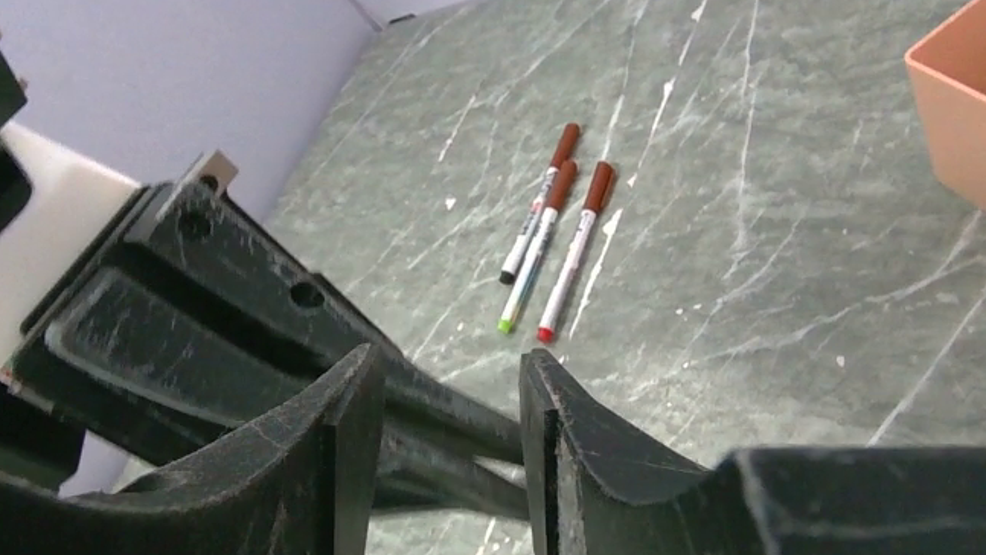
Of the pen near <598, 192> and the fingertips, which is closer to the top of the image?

the pen near <598, 192>

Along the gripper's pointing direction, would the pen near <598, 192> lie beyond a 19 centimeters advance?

yes

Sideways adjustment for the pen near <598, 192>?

9.0 centimeters to the right

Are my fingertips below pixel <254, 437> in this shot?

no

